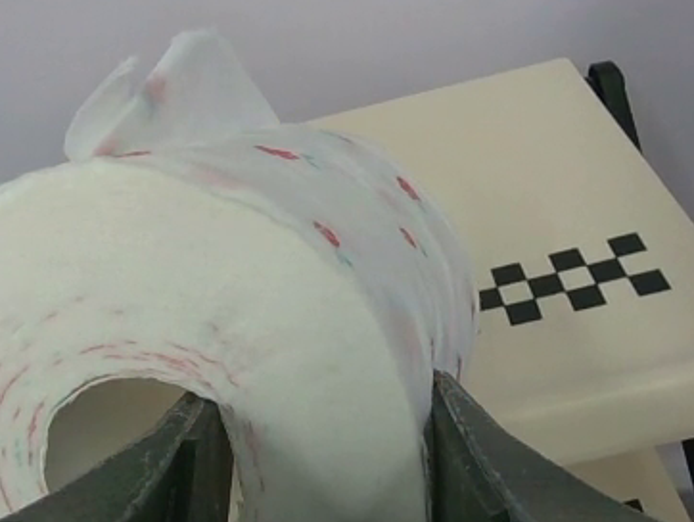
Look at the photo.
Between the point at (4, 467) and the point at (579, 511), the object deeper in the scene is the point at (4, 467).
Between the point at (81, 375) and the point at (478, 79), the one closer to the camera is the point at (81, 375).
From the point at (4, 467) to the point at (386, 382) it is 7 centimetres.
